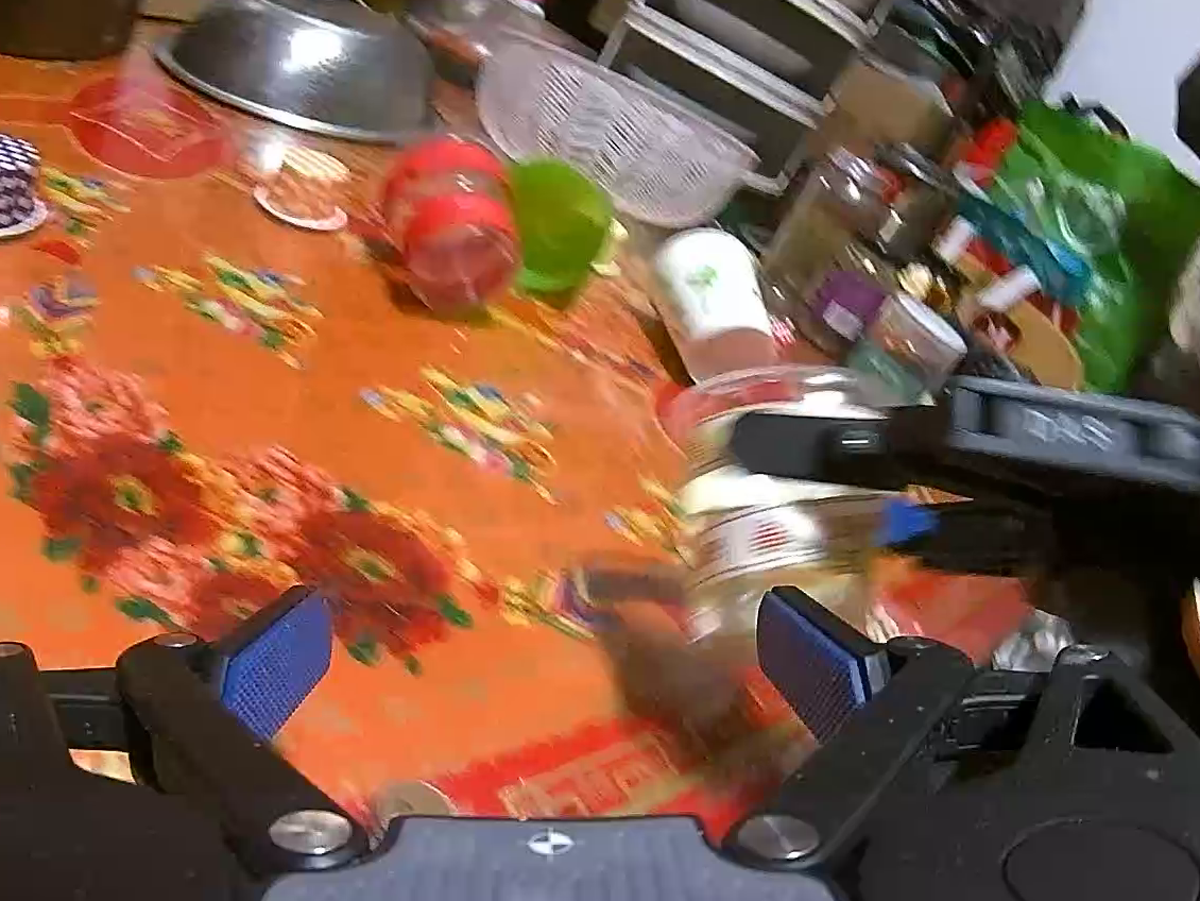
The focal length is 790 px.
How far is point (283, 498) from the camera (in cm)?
24.7
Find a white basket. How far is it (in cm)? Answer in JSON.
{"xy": [669, 169], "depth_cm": 56.7}
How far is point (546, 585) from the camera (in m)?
0.272
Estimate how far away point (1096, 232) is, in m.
0.884
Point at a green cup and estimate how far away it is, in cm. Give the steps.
Pixel: (563, 217)
Edge pixels: (556, 159), (570, 289)
Size in pixels = sqrt((570 - 556)^2 + (289 - 159)^2) = 131 px
Physical size ≈ 7.5 cm
Distance from the camera = focal length * physical size / size in pixels = 790 * 7.5 / 131 = 45.2 cm
